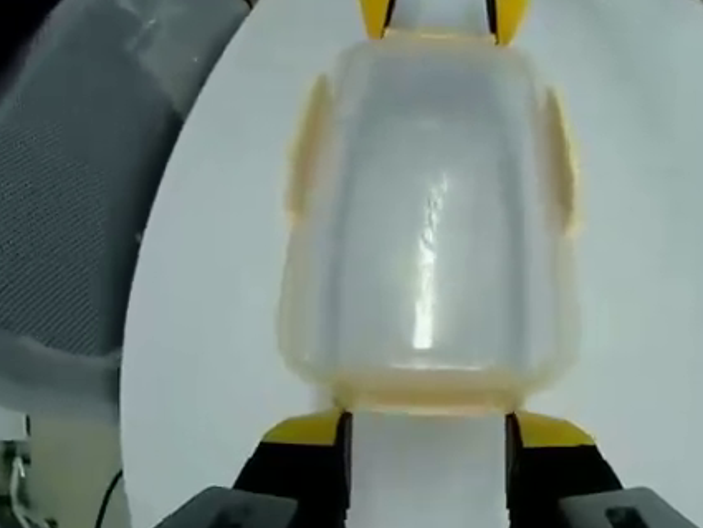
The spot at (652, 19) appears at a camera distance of 24.3cm.
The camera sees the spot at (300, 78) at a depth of 26.0cm.
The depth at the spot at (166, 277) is 22.2cm.
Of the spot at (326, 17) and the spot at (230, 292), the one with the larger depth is the spot at (326, 17).
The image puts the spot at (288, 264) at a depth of 20.7cm.
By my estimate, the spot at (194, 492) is 17.3cm from the camera.
